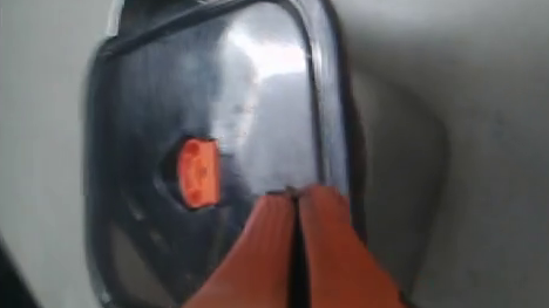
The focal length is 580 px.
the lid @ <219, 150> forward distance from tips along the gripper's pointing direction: 117 mm
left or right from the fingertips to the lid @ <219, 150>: left
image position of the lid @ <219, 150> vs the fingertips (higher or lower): higher
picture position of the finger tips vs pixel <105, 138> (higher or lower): lower
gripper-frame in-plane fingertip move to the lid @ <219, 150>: 32 mm to the left, then 42 mm down
